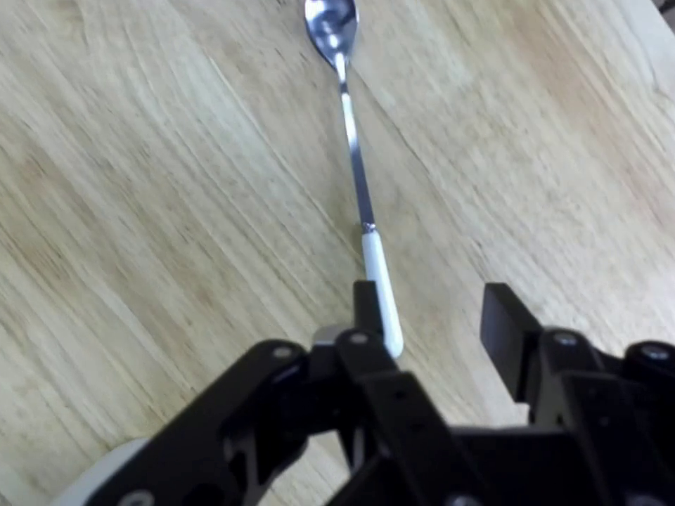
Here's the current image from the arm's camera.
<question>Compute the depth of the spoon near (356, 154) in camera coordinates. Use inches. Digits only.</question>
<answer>9.6</answer>
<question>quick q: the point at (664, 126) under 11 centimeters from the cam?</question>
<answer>no</answer>
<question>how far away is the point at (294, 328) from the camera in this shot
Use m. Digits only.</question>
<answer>0.249</answer>
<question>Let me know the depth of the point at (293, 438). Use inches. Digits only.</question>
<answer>4.7</answer>
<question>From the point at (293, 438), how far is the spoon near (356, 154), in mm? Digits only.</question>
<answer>156</answer>
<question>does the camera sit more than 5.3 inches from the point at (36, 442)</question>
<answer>yes</answer>
